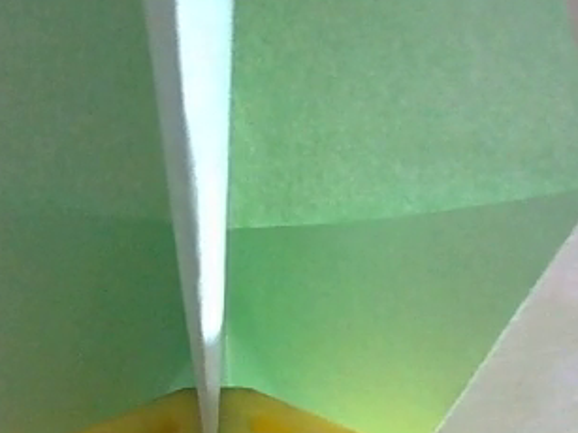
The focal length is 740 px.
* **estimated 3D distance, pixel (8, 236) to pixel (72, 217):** 0.7 centimetres
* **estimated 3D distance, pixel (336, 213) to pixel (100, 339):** 2.9 centimetres
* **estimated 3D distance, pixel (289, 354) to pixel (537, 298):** 6.4 centimetres
